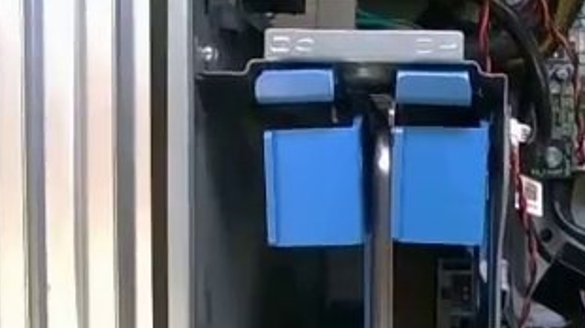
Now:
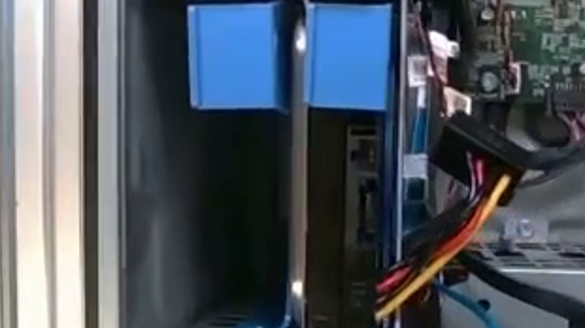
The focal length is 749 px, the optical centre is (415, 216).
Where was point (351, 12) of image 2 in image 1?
[445, 135]
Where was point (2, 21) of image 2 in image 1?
[32, 95]
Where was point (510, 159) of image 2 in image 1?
out of view
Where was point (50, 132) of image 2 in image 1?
[82, 211]
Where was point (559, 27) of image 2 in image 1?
out of view
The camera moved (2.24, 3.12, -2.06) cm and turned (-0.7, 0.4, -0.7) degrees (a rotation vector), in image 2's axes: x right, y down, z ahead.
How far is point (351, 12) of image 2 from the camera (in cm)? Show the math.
Match in image 1: (445, 135)
Lens distortion: small
Corrected for the turn = (445, 135) rotated by (0.7, -0.4, 0.7) degrees = (441, 126)
Disparity in y = 126 - 12 = 114 px
Pixels from centre = 126 - 216 = -90 px
Depth = (focal length · move down - pixels from centre · move ahead) / disparity = (749 · 3.12 - (-90) · (-2.06)) / 114 = (2336.88 - 185.4) / 114 = 2151.48 / 114 = 18.9 cm
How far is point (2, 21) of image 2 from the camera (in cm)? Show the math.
Match in image 1: (32, 95)
Lens distortion: small
Corrected for the turn = (32, 95) rotated by (0.7, -0.4, 0.7) degrees = (26, 80)
Disparity in y = 80 - 21 = 59 px
Pixels from centre = 80 - 216 = -136 px
Depth = (focal length · move down - pixels from centre · move ahead) / disparity = (749 · 3.12 - (-136) · (-2.06)) / 59 = (2336.88 - 280.16) / 59 = 2056.72 / 59 = 34.9 cm
